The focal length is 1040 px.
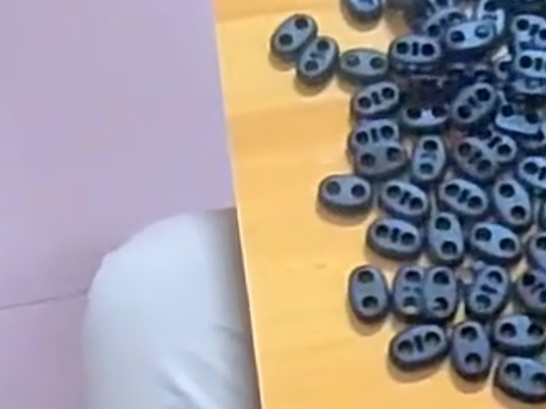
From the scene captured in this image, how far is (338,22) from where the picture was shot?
0.438 metres

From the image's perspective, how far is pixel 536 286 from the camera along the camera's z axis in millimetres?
378

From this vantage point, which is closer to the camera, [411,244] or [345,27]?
[411,244]

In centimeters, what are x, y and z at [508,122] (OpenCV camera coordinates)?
(9.2, -3.2, 40.2)

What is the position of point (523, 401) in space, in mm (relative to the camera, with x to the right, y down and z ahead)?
(90, 71, 369)

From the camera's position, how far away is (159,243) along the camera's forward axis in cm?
46.8

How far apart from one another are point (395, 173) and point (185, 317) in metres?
0.110

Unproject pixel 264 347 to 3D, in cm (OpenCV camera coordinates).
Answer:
(-0.3, 5.4, 39.3)

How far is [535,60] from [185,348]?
0.605ft

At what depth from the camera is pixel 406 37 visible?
16.58 inches

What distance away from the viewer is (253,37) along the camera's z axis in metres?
0.437

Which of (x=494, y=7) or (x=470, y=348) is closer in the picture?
(x=470, y=348)

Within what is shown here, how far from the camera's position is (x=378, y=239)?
1.298 feet

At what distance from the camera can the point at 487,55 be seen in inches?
16.35

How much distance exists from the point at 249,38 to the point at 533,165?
12.9cm

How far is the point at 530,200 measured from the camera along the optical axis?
15.49 inches

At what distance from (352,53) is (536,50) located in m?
0.075

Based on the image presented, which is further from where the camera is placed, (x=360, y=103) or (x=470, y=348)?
(x=360, y=103)

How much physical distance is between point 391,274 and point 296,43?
0.349ft

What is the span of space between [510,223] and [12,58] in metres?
0.821

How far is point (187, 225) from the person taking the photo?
1.553 feet
